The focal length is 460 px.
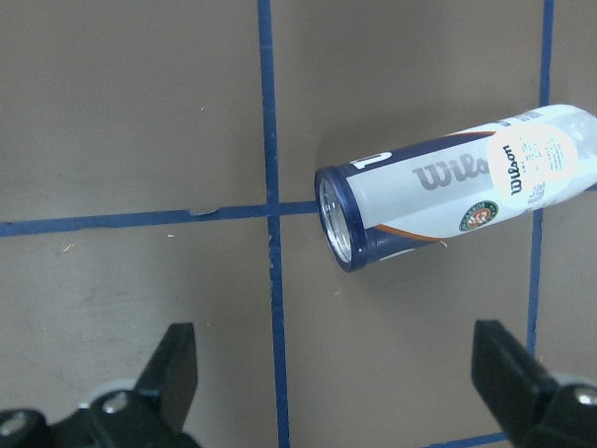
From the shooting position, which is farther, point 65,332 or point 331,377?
point 331,377

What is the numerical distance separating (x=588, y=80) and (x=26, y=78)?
1.479 feet

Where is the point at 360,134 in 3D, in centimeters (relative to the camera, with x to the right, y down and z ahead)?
(5.0, -7.1, 36.9)

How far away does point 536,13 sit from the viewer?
0.382 meters

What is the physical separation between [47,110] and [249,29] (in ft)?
0.501

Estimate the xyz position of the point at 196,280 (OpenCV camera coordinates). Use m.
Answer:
(-0.079, 0.044, 0.361)

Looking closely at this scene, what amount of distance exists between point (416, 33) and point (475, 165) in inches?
4.85

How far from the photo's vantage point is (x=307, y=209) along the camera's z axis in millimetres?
370

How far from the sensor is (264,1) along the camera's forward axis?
33.6 cm

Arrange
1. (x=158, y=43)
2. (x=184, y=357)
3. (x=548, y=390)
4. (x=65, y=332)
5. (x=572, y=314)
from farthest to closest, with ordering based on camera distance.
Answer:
(x=572, y=314)
(x=65, y=332)
(x=158, y=43)
(x=184, y=357)
(x=548, y=390)

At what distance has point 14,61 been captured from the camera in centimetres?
31.0

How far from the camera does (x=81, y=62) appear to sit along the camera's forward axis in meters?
0.318

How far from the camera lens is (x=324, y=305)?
38.7 cm

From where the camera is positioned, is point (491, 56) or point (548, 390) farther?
point (491, 56)

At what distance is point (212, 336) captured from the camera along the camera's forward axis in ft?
1.219

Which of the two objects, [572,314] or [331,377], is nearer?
[331,377]

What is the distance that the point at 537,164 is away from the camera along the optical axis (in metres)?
0.323

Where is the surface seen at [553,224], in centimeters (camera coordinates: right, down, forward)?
(23.3, 0.0, 42.1)

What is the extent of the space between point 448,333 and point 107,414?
1.217 ft

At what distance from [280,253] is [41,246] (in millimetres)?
175

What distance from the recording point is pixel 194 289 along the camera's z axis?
36.2 centimetres

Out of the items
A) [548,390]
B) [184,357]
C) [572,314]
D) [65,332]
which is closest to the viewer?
[548,390]

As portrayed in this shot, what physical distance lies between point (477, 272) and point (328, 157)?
174mm
